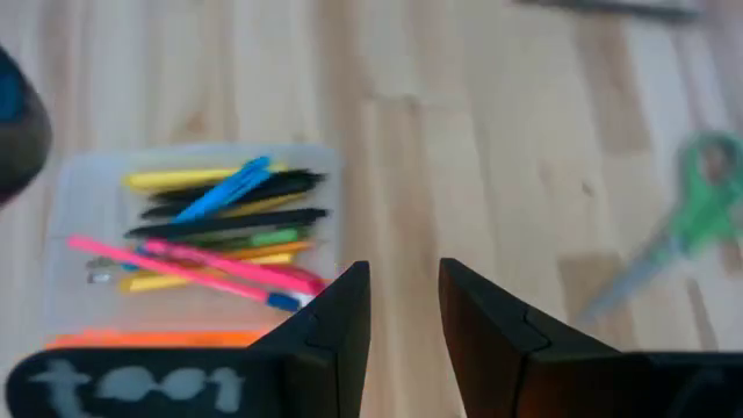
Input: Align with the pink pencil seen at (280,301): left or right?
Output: left
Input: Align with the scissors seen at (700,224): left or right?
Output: right
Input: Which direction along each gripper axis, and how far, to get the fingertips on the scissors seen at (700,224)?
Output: right by 0.229 meters, down by 0.046 meters and forward by 0.158 meters
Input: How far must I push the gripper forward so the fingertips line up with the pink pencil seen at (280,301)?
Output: ~0.143 meters
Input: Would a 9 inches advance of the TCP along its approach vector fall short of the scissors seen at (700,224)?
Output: nope
